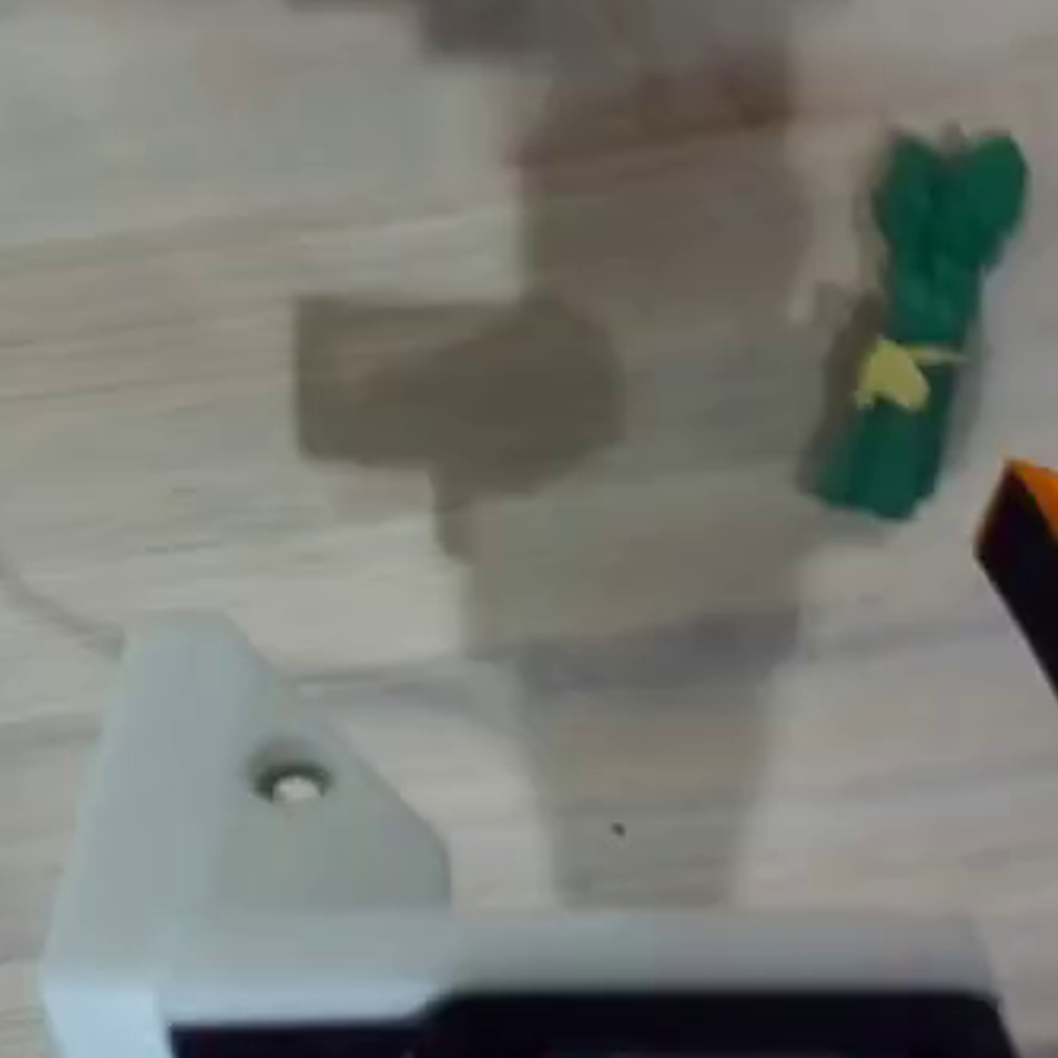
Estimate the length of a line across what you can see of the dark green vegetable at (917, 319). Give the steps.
Physical size ≈ 10.3 cm
Endpoints: (869, 512), (963, 136)
Size in pixels = √((963 - 869)² + (512 - 136)²) = 388 px
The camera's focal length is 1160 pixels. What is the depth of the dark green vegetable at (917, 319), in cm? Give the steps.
Depth = focal length · physical size / size in pixels = 1160 · 10.3 / 388 = 30.8 cm
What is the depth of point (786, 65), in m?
0.305
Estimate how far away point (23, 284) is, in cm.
32.0
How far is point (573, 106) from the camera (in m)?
0.308
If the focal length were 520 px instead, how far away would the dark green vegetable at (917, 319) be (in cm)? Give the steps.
Depth = focal length · physical size / size in pixels = 520 · 10.3 / 388 = 13.8 cm
